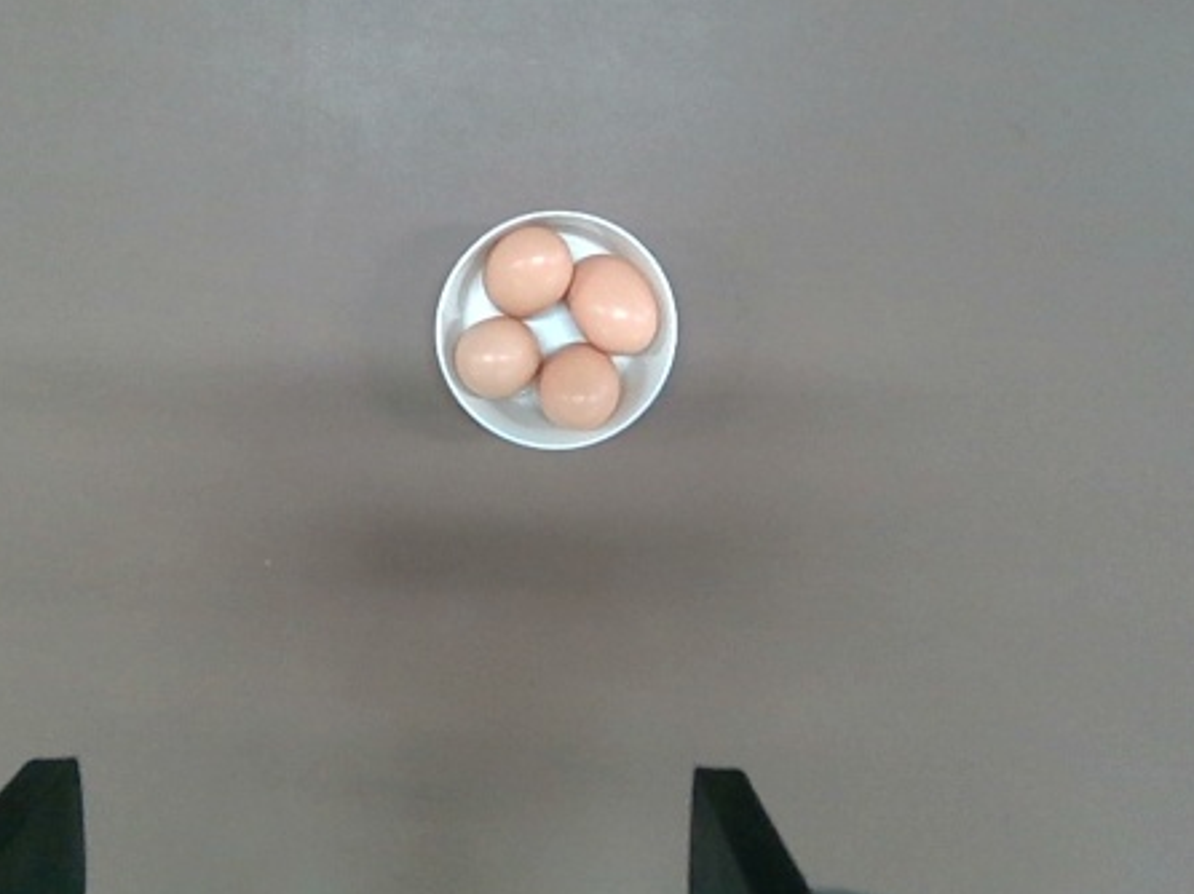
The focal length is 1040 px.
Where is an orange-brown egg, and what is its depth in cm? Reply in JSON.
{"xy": [614, 306], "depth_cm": 51.9}
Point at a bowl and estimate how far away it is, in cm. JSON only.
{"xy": [507, 418], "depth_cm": 53.9}
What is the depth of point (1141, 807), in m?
0.626
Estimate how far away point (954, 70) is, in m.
0.531
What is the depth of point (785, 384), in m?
0.572
